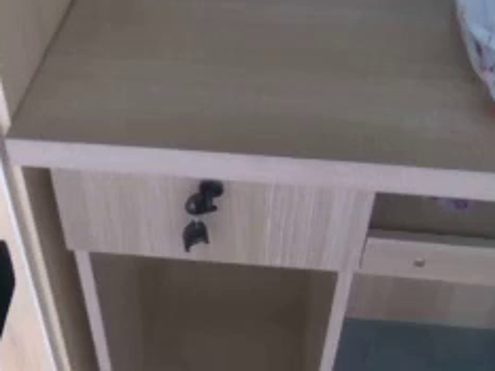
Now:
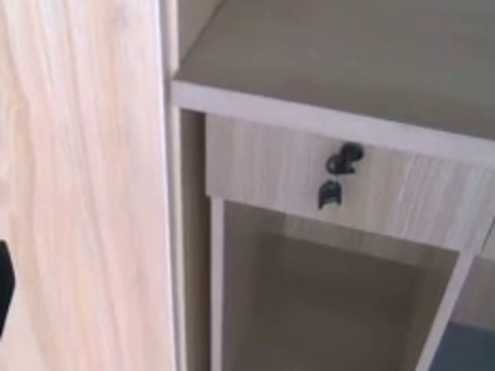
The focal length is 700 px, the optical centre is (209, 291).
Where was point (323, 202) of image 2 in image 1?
[191, 242]
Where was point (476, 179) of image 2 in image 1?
[341, 200]
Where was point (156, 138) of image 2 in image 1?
[0, 199]
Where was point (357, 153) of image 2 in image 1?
[217, 190]
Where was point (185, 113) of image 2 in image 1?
[28, 171]
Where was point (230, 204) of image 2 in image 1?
[95, 256]
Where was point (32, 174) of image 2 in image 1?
out of view
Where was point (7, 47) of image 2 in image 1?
out of view
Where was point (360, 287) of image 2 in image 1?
[252, 300]
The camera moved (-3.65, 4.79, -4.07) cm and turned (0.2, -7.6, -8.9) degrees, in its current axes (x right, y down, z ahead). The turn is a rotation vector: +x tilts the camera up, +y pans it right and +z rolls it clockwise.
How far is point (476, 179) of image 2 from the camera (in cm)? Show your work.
In image 1: (341, 200)
Lens distortion: small
With the camera's turn undone = (341, 200) rotated by (-0.2, 7.6, 8.9) degrees = (453, 229)
Parallax in y = 229 - 179 = 50 px
Pixels from centre = 229 - 291 = -62 px
Depth = (focal length * move down - pixels from centre * move ahead) / parallax = (700 * 4.79 - (-62) * (-4.07)) / 50 = (3353 - 252.34) / 50 = 3100.66 / 50 = 62.0 cm
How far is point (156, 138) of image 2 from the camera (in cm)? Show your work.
In image 1: (0, 199)
Lens distortion: small
With the camera's turn undone = (0, 199) rotated by (-0.2, 7.6, 8.9) degrees = (113, 181)
Parallax in x = 113 - 156 = -43 px
Pixels from centre = 113 - 209 = -96 px
Depth = (focal length * move right - pixels from centre * move ahead) / parallax = (700 * (-3.65) - (-96) * (-4.07)) / (-43) = (-2555 - 390.72) / (-43) = -2945.72 / (-43) = 68.5 cm
